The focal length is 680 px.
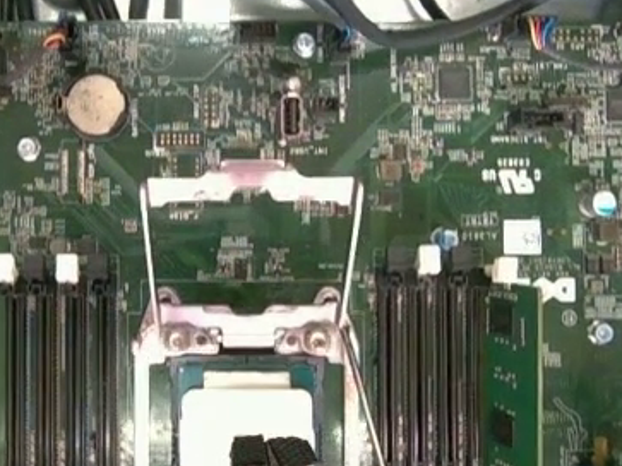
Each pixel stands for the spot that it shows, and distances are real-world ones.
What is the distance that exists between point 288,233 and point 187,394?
63 millimetres

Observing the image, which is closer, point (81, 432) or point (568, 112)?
point (81, 432)

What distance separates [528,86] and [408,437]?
0.127 metres

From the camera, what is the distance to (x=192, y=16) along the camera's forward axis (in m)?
0.242

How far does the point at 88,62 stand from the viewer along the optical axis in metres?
0.224

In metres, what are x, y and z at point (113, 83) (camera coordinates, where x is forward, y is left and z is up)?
(0.219, 0.066, 0.050)

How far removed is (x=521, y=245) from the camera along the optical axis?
0.795ft

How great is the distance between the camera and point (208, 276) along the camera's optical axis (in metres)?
0.229

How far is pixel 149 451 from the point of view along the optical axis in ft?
0.737

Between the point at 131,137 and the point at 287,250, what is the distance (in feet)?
0.215

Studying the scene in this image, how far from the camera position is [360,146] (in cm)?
23.6

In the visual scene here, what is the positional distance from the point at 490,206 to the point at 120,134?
0.129 m

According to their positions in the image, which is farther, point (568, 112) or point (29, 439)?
point (568, 112)

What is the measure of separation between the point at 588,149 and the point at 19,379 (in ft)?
0.686

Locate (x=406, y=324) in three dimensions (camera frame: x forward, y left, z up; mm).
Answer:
(235, -31, -31)

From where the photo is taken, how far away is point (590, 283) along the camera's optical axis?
24.6cm

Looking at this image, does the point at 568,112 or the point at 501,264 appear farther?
the point at 568,112

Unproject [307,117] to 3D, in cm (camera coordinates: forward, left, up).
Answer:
(23.3, 0.2, 4.0)

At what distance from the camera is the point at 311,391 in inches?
8.95

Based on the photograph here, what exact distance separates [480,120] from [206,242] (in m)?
0.103

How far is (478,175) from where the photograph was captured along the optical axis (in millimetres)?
241
